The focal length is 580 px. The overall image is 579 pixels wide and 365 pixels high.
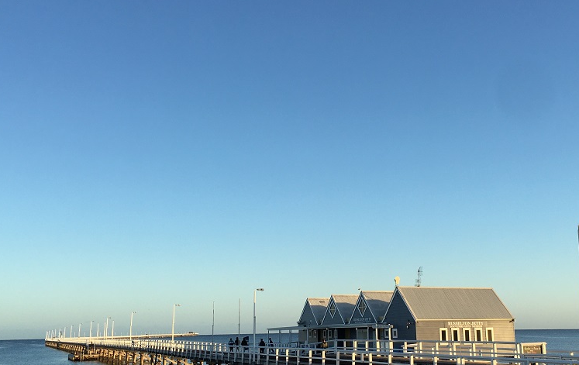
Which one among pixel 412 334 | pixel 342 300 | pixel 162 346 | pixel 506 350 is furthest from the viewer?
pixel 162 346

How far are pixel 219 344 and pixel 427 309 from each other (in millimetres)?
18117

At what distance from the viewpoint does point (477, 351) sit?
2778 cm

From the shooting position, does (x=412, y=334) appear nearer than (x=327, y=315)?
Yes

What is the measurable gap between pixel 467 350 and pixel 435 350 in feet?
16.2

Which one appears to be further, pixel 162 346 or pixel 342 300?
pixel 162 346

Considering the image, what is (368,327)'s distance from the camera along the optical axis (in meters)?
40.4

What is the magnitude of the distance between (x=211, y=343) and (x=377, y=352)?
81.9 feet

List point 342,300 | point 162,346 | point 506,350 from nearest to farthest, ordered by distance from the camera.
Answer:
point 506,350, point 342,300, point 162,346

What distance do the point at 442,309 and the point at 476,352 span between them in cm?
1035

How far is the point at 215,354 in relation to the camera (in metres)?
46.5

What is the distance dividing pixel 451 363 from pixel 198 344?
1258 inches

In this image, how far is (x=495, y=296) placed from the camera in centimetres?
3979

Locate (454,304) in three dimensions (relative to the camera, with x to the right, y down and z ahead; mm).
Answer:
(11106, 8317, 38047)

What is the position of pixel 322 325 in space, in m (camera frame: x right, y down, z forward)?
(2.65, 11.65, 46.44)

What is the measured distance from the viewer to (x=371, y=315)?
133ft

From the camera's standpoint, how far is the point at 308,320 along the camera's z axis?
5118 centimetres

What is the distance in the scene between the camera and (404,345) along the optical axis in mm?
33779

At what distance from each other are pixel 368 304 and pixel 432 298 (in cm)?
500

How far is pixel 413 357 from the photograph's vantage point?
22452mm

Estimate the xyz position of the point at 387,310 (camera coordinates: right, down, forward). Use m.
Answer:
(6.84, 8.97, 39.57)

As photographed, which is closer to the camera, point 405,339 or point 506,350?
point 506,350

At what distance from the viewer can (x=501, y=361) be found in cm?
2029
